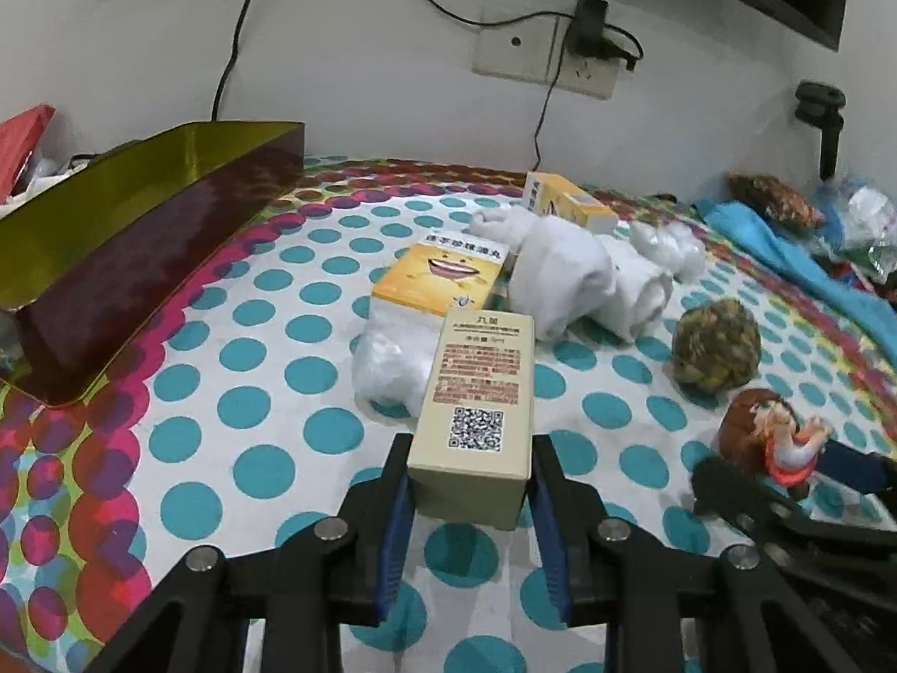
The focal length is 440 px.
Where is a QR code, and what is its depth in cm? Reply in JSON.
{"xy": [476, 431], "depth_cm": 10.4}
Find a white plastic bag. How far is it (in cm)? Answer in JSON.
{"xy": [394, 361], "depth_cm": 16.3}
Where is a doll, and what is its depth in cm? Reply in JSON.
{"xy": [773, 436], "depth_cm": 14.2}
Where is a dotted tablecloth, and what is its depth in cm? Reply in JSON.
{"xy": [209, 351], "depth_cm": 18.7}
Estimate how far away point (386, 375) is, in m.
0.163
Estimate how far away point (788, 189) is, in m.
0.493
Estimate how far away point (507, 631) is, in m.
0.111
